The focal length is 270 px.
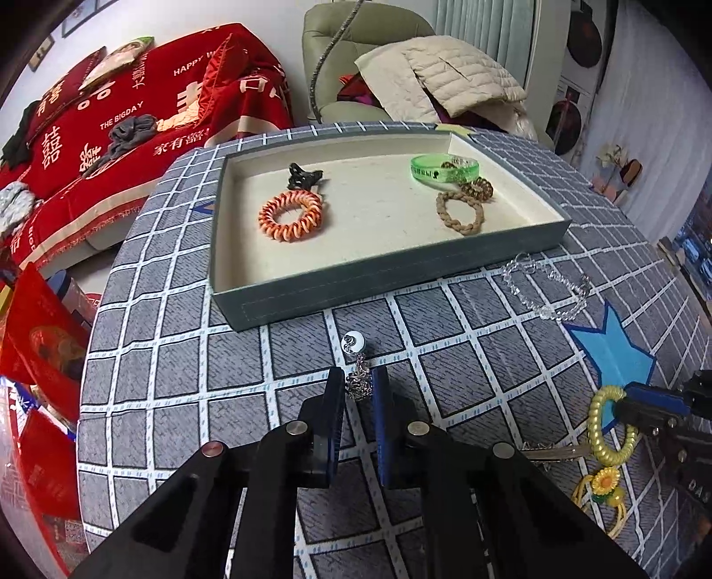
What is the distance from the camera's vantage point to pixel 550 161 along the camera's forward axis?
0.40 meters

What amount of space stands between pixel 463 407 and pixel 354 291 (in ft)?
0.29

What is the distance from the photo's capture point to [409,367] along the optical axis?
0.469 ft

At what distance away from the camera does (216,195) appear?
0.19 m

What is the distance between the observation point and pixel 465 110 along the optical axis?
1.789 ft

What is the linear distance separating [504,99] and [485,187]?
2.023 ft

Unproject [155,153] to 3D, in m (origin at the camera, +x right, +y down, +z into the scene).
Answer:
(-0.741, -0.549, 0.676)

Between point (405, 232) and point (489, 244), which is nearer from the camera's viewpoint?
point (489, 244)

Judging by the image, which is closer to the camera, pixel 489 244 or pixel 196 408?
pixel 196 408

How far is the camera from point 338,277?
14.6cm

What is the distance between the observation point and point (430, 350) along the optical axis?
0.490 feet

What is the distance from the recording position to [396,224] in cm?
21.3

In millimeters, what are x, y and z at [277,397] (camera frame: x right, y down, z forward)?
(-41, 47, 130)

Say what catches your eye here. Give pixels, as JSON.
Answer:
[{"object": "sunflower hair tie", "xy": [604, 487]}, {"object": "silver chain earring", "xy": [358, 378]}]

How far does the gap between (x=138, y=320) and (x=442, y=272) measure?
221mm

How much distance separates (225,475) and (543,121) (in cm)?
181.1

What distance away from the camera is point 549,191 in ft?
0.97

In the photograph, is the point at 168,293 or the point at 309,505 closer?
the point at 309,505
